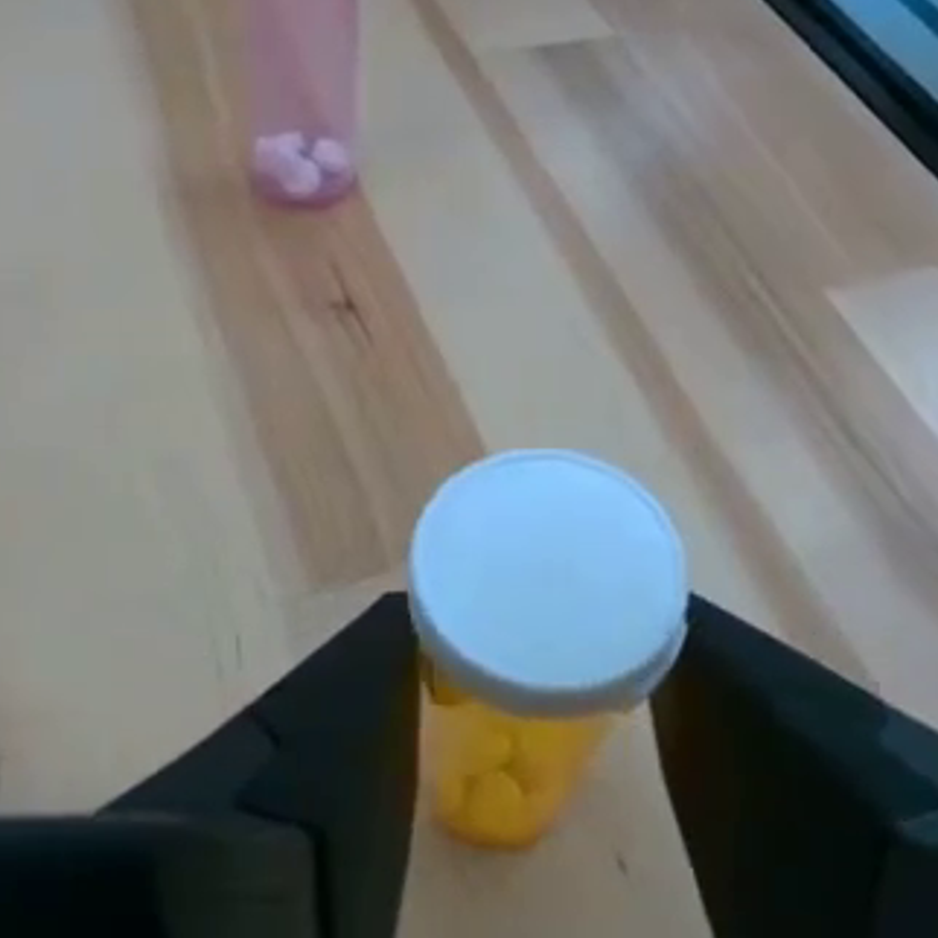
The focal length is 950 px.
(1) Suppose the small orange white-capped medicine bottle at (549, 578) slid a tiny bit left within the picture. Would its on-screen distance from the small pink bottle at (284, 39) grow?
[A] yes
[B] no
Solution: B
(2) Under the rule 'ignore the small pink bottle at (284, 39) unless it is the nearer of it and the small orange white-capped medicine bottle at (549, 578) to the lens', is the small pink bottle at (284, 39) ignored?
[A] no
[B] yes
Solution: B
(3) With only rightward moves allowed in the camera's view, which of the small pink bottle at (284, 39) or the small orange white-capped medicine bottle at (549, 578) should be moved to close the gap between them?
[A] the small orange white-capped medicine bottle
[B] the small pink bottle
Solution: B
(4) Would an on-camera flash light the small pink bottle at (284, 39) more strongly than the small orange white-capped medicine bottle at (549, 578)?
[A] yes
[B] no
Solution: B
